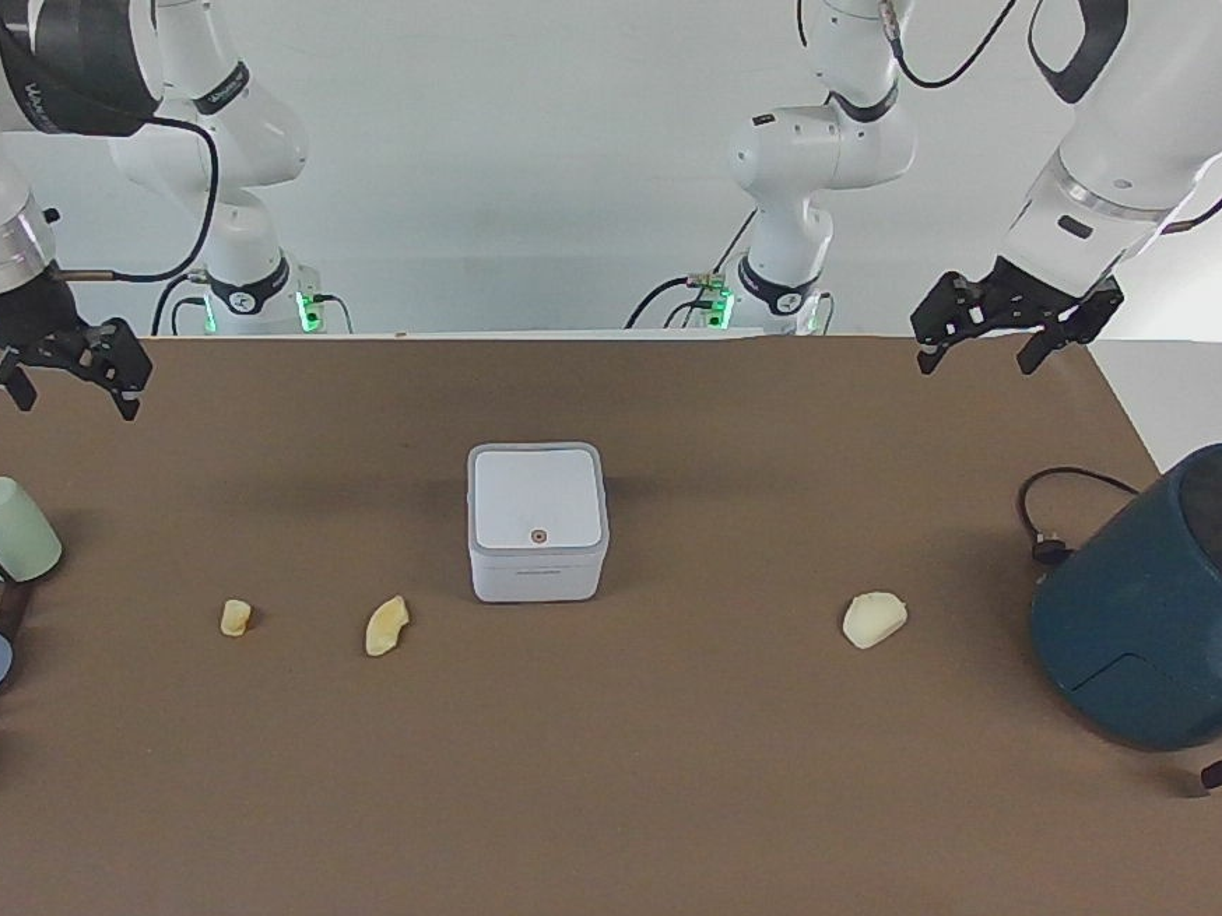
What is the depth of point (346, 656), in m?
0.950
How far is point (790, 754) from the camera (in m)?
0.896
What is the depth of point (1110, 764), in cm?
89.7
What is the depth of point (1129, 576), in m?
0.820
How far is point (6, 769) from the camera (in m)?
0.866
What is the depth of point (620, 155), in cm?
170.9
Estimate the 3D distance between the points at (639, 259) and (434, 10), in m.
0.688
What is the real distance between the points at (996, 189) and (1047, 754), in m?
1.380
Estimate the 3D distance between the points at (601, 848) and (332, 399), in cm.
67.4
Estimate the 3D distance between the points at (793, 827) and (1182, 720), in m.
0.393
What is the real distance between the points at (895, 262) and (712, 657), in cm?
138.4
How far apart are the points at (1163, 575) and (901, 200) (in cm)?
129.2
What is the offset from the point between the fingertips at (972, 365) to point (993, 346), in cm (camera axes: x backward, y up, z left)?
5.3, 0.8, 1.1
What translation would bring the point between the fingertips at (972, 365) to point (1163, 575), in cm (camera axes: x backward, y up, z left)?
-1.6, -18.8, -18.3
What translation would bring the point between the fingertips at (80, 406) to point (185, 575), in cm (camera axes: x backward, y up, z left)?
-25.2, -17.0, 0.6
